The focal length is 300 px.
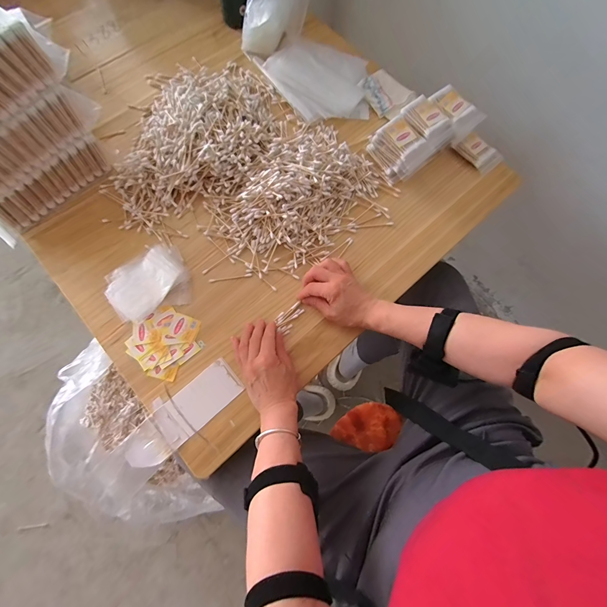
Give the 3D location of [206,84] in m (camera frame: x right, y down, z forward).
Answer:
(-0.179, -0.402, 0.547)

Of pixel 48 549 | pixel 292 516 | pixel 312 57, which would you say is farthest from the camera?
pixel 48 549

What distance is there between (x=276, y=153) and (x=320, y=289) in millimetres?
266

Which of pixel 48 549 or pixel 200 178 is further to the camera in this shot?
pixel 48 549

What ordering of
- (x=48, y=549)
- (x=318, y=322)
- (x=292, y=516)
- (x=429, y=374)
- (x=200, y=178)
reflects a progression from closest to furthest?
(x=292, y=516) → (x=429, y=374) → (x=318, y=322) → (x=200, y=178) → (x=48, y=549)

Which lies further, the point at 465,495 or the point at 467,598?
the point at 465,495

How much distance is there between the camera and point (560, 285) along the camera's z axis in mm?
647

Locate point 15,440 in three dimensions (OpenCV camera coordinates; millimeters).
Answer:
(-878, 417, 906)

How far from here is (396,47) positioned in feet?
2.047

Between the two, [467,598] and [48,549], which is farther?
[48,549]

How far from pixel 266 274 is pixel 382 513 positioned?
1.194 ft

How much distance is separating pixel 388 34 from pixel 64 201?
713mm

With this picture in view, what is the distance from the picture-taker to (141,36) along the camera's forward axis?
2.053 ft

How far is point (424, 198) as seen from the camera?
0.534 m

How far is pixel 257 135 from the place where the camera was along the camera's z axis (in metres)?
0.526

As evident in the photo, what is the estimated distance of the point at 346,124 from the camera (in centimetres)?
55.9

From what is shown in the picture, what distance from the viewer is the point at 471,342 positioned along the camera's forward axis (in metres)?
0.352

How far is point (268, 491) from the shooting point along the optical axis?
297mm

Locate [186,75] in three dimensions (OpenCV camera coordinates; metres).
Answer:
(-0.227, -0.442, 0.575)

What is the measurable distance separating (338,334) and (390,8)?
0.655m

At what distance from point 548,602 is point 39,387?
1180mm

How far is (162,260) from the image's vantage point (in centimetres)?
45.2

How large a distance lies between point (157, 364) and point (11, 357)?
2.759 ft
